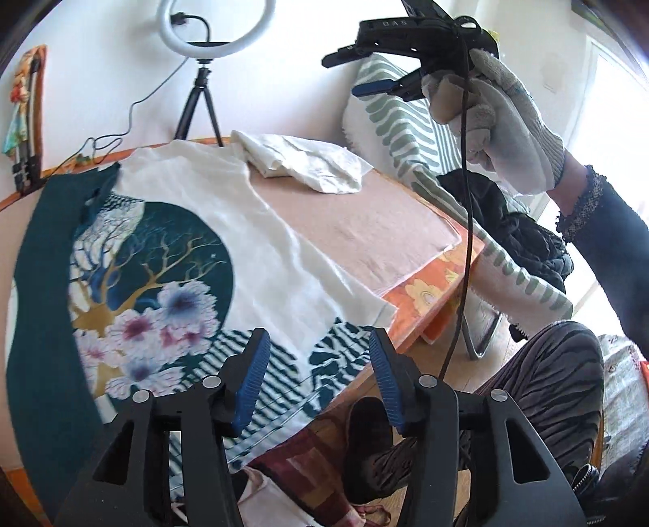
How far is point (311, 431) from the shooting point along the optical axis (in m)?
0.449

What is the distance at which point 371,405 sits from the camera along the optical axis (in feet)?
1.603

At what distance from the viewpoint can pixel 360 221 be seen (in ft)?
1.248

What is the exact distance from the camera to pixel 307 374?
17.5 centimetres

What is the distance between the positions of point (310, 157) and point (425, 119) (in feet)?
2.125

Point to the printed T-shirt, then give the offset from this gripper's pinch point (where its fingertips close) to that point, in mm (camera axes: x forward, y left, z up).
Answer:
[284,260], offset (132, 37, 44)

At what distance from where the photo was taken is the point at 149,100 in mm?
379

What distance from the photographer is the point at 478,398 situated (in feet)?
0.216

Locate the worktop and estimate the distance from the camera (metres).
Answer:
[365, 231], 0.360 metres

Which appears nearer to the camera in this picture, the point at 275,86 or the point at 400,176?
the point at 275,86

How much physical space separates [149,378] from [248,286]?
4.75 inches

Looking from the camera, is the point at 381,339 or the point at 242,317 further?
the point at 242,317

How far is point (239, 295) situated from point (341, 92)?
0.833 metres

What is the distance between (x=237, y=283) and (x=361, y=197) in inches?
12.63

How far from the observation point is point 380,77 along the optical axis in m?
0.636

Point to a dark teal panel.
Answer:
[37, 284]

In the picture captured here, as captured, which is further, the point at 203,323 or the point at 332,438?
the point at 332,438

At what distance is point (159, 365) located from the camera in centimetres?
14.1

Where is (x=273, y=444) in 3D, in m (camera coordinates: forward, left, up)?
(0.133, 0.031, -0.117)

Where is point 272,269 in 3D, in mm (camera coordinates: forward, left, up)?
(248, 48, -1)
